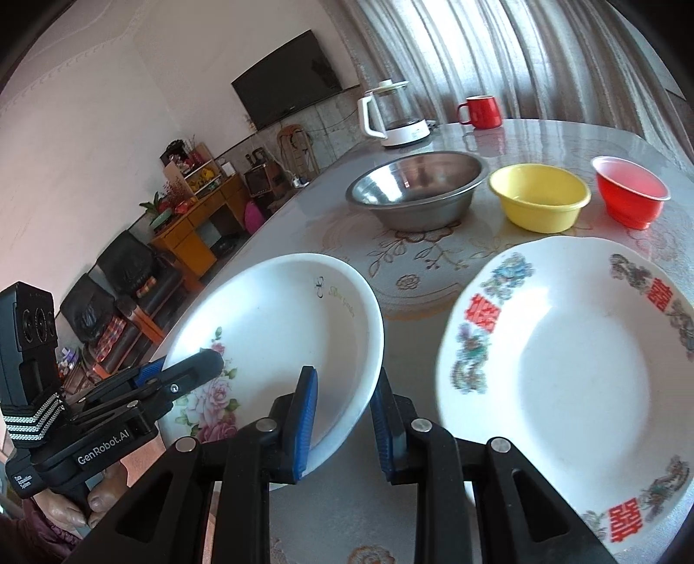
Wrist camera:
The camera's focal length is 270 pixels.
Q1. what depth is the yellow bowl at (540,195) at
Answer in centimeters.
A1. about 22.7 cm

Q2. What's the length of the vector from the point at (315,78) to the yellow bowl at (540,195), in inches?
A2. about 82.7 in

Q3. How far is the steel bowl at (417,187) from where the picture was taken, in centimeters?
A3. about 31.6 cm

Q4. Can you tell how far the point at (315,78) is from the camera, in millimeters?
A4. about 1507 mm

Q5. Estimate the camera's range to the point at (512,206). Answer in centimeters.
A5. about 20.4 cm

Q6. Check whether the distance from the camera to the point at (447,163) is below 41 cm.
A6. yes

